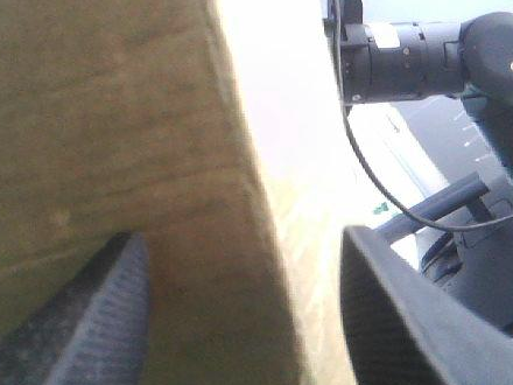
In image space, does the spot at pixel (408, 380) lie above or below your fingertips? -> The spot at pixel (408, 380) appears below the fingertips in the image.
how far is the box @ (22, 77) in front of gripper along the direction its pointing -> Something like 0.8cm.
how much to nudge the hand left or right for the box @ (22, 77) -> From here, 4.3cm to the left.
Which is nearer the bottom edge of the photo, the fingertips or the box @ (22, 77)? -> The fingertips are nearer the bottom of the photo than the box @ (22, 77).
